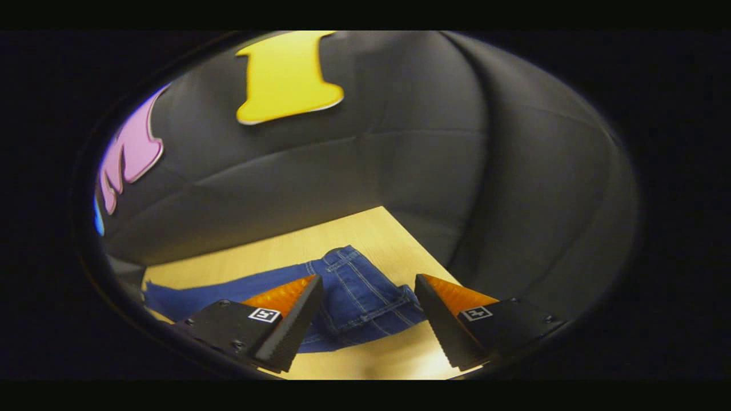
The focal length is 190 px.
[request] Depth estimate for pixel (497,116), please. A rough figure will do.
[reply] Pixel (497,116) sits about 32cm away.
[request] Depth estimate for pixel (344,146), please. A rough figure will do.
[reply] Pixel (344,146) sits about 28cm away.
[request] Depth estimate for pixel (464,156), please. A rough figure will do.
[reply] Pixel (464,156) sits about 38cm away.
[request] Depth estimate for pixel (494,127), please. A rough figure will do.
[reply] Pixel (494,127) sits about 35cm away.
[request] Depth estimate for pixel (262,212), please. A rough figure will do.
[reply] Pixel (262,212) sits about 30cm away.
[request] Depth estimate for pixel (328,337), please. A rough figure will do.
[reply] Pixel (328,337) sits about 15cm away.
